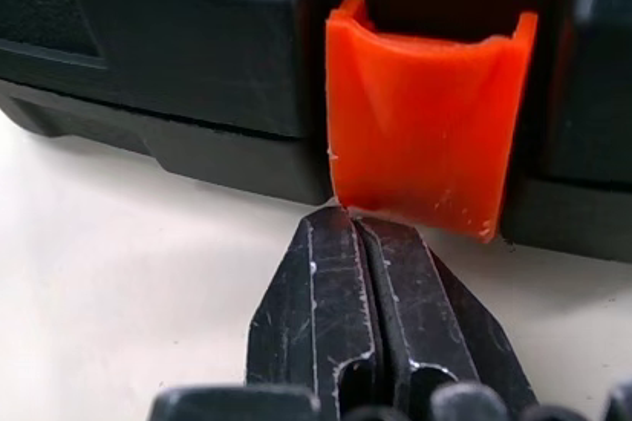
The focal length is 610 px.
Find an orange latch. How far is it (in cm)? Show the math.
Position in the image: (423, 138)
Edge pixels: (326, 89), (515, 128)
Size in the image = √((515 − 326)² + (128 − 89)²) = 193 px
Physical size ≈ 2.7 cm
Distance from the camera = focal length × physical size / size in the image = 610 × 2.7 / 193 = 8.5 cm
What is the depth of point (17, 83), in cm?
12.0
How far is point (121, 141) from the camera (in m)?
0.133
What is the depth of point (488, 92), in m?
0.078
